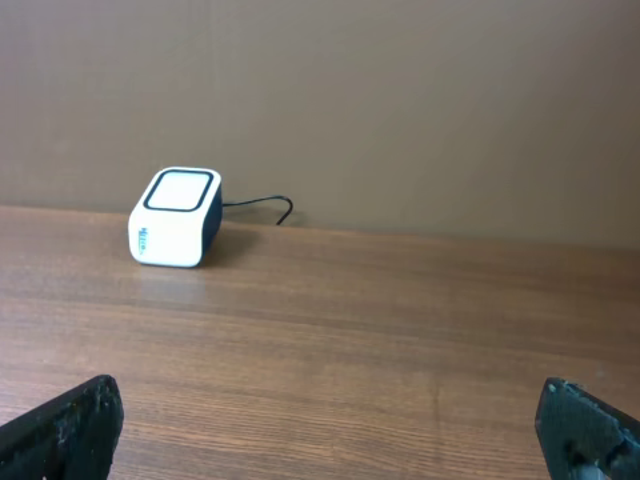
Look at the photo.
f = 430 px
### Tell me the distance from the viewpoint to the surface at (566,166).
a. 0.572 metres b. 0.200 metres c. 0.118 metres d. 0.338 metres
a

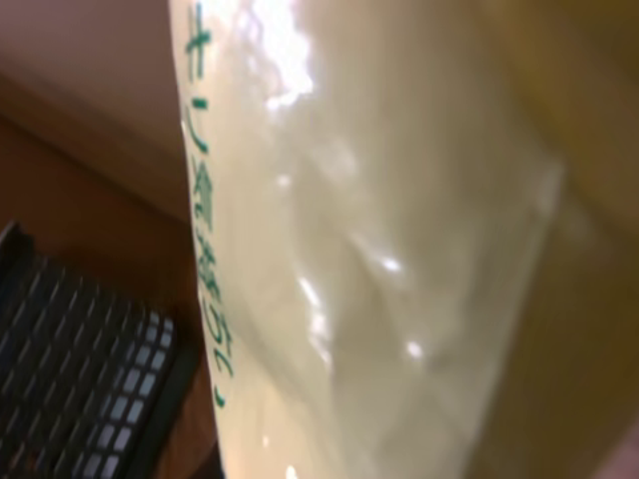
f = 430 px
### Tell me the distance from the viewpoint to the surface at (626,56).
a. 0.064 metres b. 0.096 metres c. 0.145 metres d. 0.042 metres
c

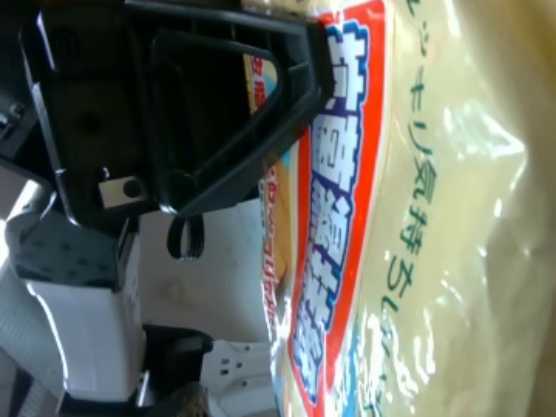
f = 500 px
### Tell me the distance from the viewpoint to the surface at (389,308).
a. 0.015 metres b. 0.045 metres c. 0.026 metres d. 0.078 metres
d

